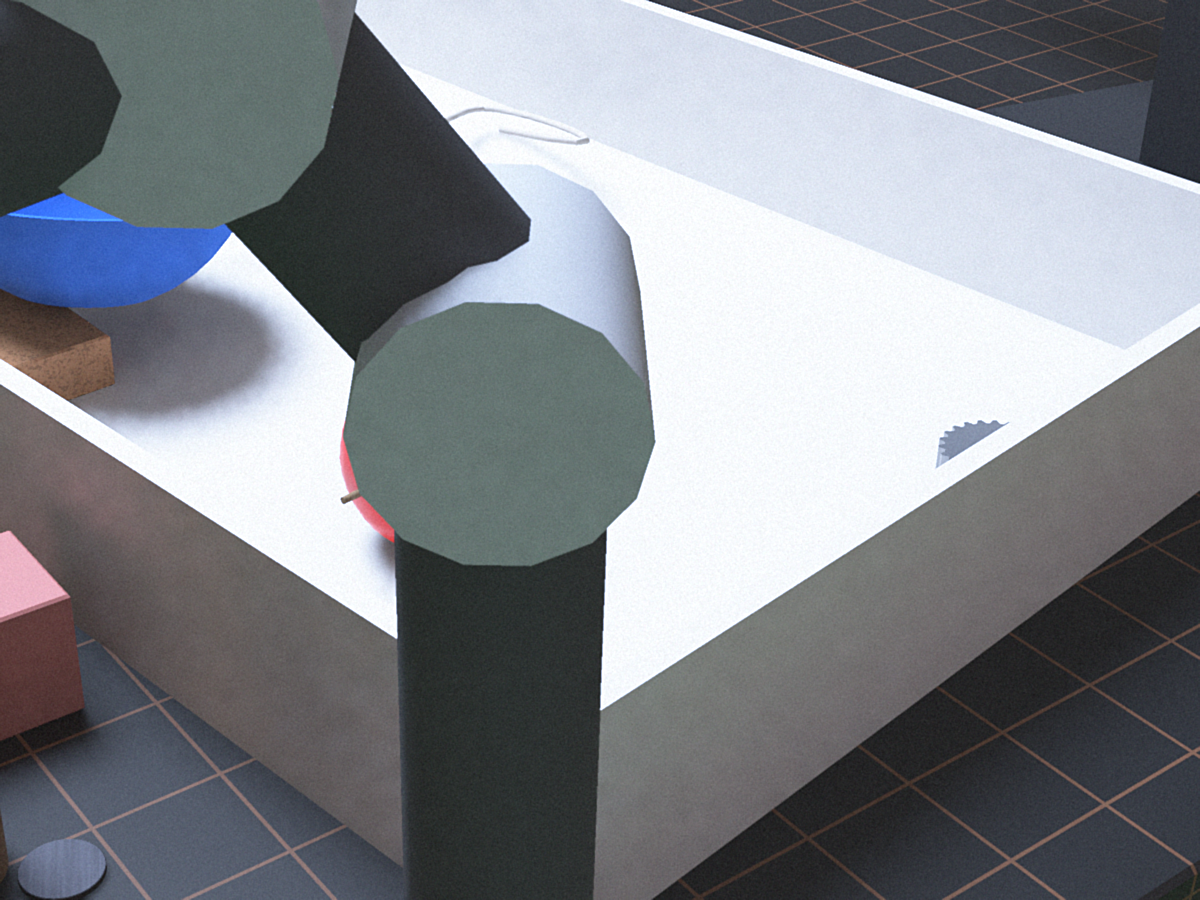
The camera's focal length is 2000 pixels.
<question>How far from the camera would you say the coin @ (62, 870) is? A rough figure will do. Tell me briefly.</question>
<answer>Looks like 519 mm.</answer>
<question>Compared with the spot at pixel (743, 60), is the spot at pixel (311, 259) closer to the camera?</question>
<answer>yes</answer>
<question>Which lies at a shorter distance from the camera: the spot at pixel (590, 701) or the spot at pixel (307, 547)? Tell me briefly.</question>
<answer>the spot at pixel (590, 701)</answer>
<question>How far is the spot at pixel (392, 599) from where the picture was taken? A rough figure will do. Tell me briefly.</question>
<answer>Around 624 mm.</answer>
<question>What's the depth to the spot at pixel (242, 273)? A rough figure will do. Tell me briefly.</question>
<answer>Depth: 816 mm.</answer>
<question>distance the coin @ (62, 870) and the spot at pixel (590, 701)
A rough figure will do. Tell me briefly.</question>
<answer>Around 195 mm, point to point.</answer>
